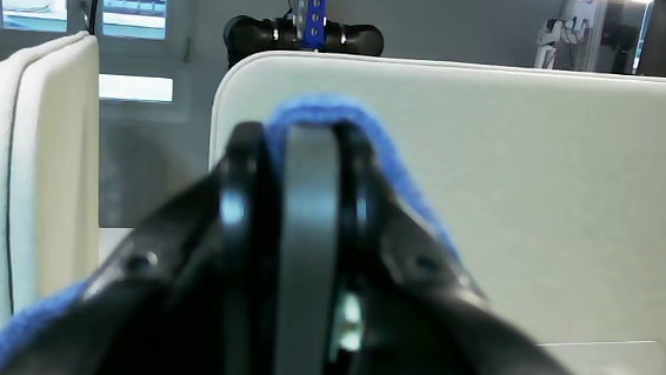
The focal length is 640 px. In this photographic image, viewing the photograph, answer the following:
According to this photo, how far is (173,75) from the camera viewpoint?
2554mm

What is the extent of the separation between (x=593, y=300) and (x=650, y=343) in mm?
122

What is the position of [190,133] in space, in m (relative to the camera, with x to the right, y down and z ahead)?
(-0.597, -0.224, 2.638)

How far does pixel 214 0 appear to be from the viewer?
2529 millimetres

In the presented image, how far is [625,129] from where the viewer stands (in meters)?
0.817

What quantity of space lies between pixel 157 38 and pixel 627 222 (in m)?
2.077

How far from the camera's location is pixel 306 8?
1797 mm

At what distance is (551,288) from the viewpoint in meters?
0.834

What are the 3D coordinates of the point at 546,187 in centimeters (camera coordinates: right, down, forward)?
(26.1, 0.1, 80.2)

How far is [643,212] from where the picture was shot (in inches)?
33.36

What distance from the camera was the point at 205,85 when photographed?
8.483 feet

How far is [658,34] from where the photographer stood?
1.256 meters

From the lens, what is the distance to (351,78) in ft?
2.395

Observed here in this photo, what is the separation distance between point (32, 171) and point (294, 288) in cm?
23.7

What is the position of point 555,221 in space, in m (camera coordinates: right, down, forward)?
(0.277, 0.043, 0.816)
